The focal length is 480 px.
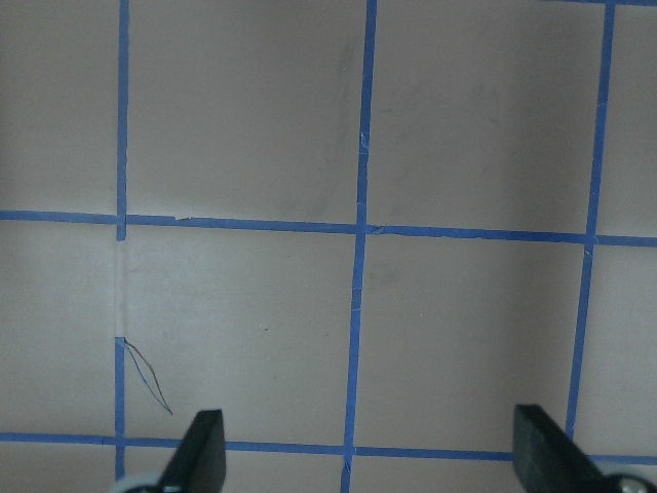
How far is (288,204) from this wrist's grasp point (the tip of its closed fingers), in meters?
0.347

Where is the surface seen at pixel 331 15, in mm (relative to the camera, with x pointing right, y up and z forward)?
(0, 226, 468)

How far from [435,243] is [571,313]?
16.3cm

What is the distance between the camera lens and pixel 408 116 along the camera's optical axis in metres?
0.479

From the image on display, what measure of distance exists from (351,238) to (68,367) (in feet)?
1.081

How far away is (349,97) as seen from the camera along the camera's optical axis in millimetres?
477

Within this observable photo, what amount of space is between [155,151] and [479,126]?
0.328 m

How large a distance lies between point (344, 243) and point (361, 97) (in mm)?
148

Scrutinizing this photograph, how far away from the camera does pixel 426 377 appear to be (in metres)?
0.509

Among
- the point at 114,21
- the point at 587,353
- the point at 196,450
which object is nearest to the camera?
the point at 196,450

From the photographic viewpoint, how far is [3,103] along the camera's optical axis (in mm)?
475

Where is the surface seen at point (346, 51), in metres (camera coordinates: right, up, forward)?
(0.016, 0.192, 0.472)

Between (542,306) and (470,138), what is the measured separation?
0.629 ft

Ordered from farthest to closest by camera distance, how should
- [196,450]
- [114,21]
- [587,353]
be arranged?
[587,353]
[114,21]
[196,450]

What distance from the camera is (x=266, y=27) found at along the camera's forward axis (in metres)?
0.468

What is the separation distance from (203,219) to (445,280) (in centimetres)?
25.7

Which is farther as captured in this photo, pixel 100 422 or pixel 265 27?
pixel 100 422

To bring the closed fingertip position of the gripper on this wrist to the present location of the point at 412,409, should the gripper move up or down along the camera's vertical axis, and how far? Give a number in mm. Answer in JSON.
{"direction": "down", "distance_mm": 117}

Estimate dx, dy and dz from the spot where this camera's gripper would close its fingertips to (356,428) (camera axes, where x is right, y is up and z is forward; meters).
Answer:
(0.016, -0.139, 0.355)

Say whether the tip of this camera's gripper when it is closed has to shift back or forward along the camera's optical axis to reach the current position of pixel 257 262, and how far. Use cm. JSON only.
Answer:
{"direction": "forward", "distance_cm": 33.4}

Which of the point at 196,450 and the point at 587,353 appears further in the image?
the point at 587,353

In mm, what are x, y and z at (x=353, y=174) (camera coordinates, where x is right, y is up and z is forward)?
(23, 74, 485)

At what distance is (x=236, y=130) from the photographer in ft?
1.573

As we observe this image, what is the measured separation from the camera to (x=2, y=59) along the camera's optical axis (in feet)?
1.541

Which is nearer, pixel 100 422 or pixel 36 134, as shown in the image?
pixel 36 134

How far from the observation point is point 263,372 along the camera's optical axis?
507 mm

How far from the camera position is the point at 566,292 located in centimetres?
50.0
